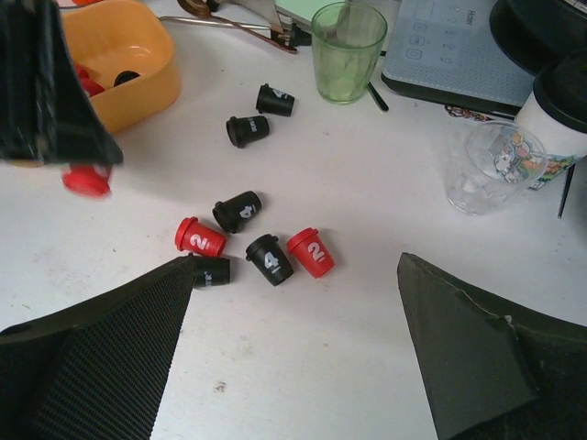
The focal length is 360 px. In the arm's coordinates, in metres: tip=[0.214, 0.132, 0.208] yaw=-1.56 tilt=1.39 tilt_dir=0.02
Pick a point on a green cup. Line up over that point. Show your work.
Green cup: pixel (349, 31)
Going straight down, the gripper lands at: (298, 351)
Offset right in the picture ≈ 0.066 m
Offset up in the picture ≈ 0.353 m
Picture right, in the arm's axes = (cos(yaw), sin(yaw)) = (cos(-1.56), sin(-1.56)) = (0.011, -1.000)
Picture up, in the arm's axes = (-sin(yaw), cos(yaw)) = (1.000, 0.011)
Move = offset right × picture right + offset up × picture up = 0.066 × (0.011, -1.000) + 0.353 × (1.000, 0.011) = (0.354, -0.062) m
Goal = tip + move = (0.214, 0.132) + (0.354, -0.062) = (0.568, 0.070) m
Length of the move = √(0.354² + (-0.062)²) = 0.359 m
Already lined up (within 0.02 m)? 0.359 ≥ 0.02, so no
